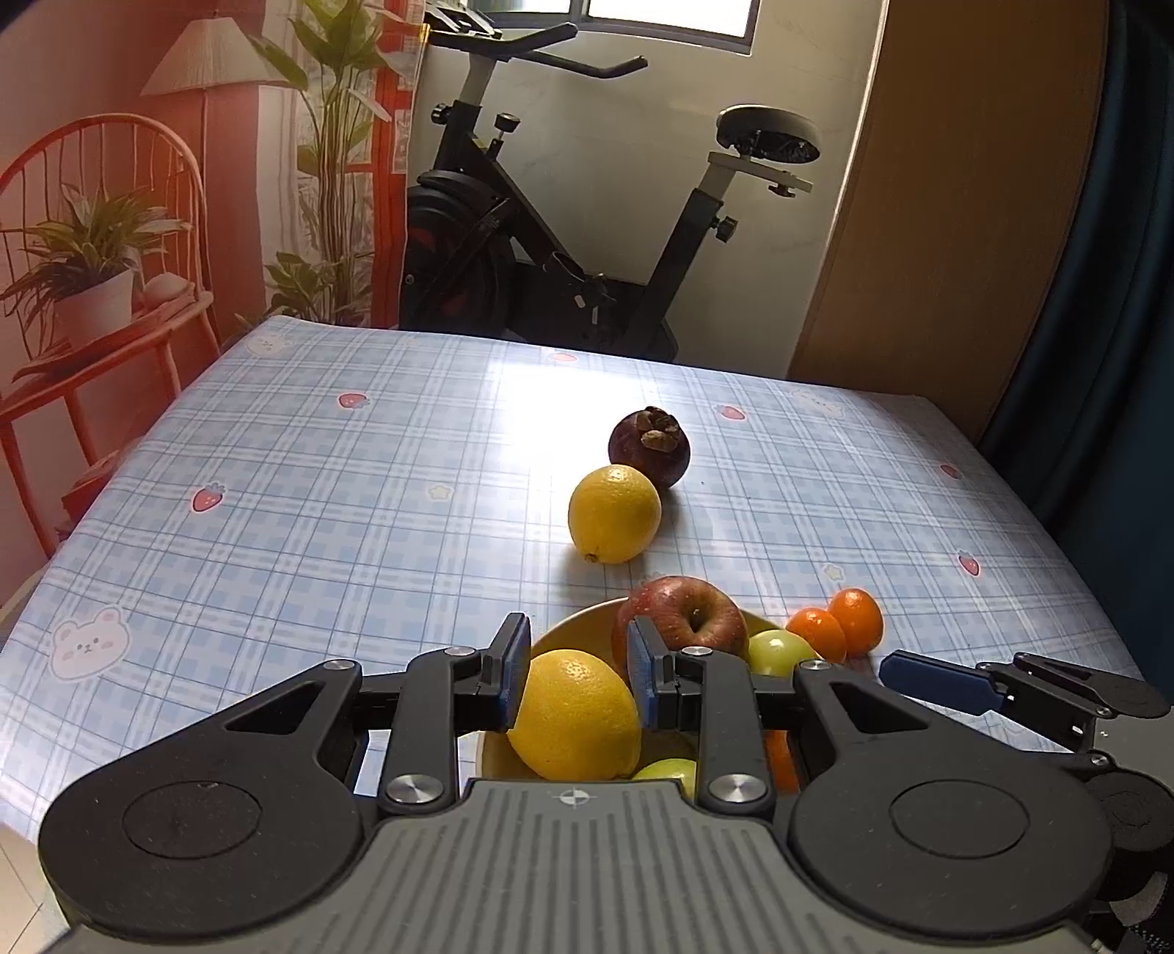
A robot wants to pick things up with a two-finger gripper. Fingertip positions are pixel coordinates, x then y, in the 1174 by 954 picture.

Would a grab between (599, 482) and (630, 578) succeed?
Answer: Yes

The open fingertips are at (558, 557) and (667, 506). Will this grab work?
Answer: Yes

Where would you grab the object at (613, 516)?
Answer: [[551, 511], [671, 540]]

